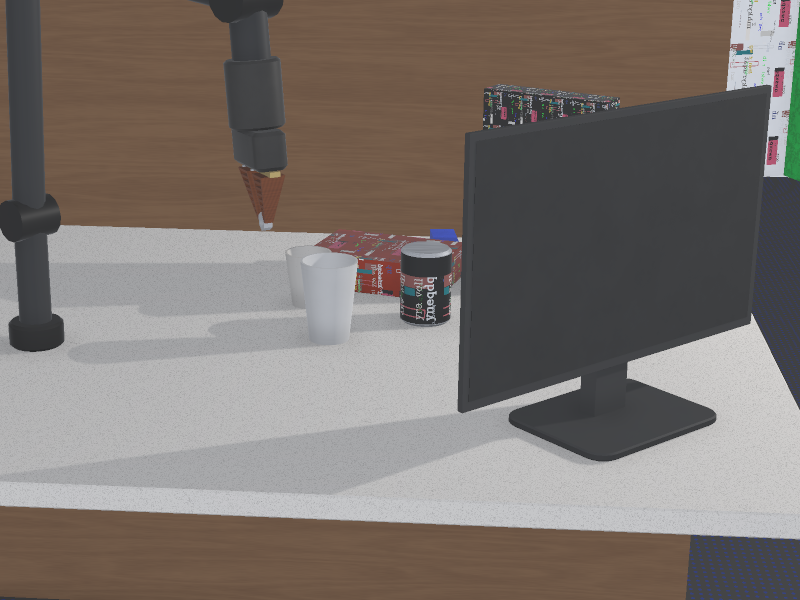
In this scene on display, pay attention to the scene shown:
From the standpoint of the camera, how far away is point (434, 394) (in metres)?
1.94

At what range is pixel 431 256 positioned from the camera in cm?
216.1

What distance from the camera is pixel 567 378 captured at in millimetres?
1787

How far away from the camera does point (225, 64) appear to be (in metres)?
1.67

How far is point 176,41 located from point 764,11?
4.32 metres

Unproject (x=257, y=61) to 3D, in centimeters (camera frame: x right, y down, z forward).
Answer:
(-15.6, -26.0, 166.0)

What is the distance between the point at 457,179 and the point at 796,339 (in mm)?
2229

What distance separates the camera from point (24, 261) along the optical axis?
2.05 m

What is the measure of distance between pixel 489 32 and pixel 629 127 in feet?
3.17

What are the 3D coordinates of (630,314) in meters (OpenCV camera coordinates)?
(0.278, 0.017, 1.832)

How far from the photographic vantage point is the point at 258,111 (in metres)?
1.67

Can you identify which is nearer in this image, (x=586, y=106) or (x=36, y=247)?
(x=36, y=247)

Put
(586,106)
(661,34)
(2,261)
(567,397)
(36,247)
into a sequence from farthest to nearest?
(661,34)
(2,261)
(586,106)
(36,247)
(567,397)

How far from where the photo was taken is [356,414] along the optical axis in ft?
6.15

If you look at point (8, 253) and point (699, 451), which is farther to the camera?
point (8, 253)

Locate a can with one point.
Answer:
(425, 283)

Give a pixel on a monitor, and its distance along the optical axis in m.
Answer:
[607,260], 1.780 m

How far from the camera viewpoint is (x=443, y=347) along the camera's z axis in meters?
2.11

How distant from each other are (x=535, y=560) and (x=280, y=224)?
0.83 m
